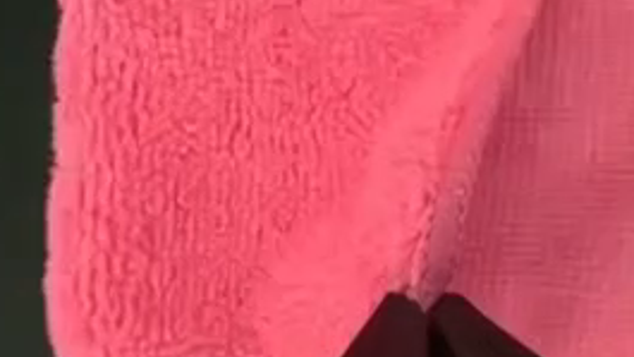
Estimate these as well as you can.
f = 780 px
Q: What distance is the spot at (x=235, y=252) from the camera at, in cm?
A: around 13.9 centimetres
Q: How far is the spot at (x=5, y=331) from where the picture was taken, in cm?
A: around 16.0 centimetres
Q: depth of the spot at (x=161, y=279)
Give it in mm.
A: around 141 millimetres
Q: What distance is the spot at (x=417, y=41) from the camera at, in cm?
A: around 13.4 centimetres
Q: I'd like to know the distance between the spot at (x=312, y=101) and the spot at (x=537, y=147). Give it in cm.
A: around 4.0 centimetres
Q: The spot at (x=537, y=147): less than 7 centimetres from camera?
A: nope
